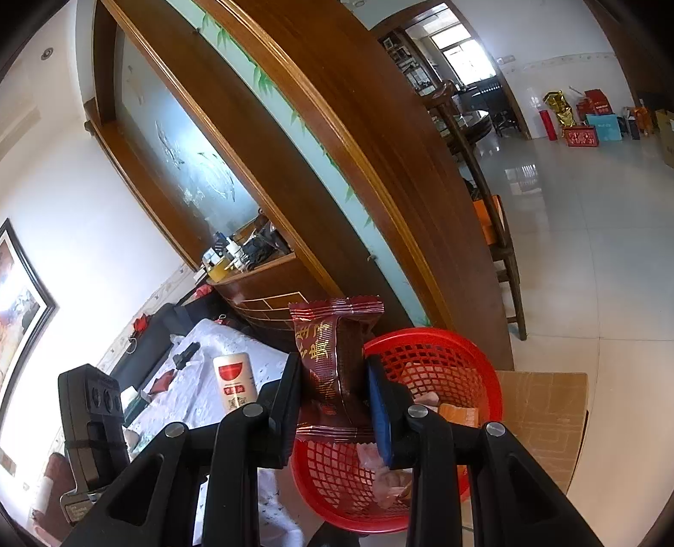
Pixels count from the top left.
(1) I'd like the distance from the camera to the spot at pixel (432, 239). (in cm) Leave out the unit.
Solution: 40.3
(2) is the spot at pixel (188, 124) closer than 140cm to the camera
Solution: Yes
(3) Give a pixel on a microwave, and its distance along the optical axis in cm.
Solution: Not in view
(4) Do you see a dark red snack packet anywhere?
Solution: Yes
